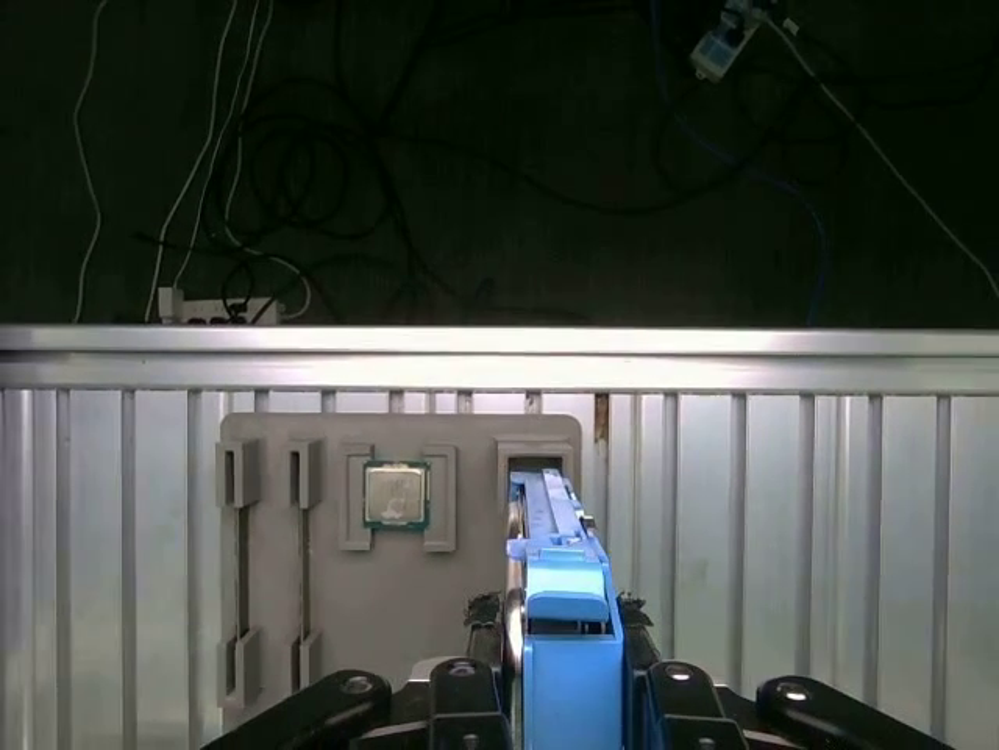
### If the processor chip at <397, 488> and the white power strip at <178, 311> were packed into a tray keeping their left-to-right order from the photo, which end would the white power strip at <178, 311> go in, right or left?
left

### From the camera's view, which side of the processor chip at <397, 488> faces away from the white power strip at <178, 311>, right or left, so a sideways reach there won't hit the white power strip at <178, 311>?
right

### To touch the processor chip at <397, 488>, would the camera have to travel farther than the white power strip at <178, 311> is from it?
no

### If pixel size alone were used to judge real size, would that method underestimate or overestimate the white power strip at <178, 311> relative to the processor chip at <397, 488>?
underestimate

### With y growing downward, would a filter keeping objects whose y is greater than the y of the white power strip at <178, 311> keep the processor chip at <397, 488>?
yes

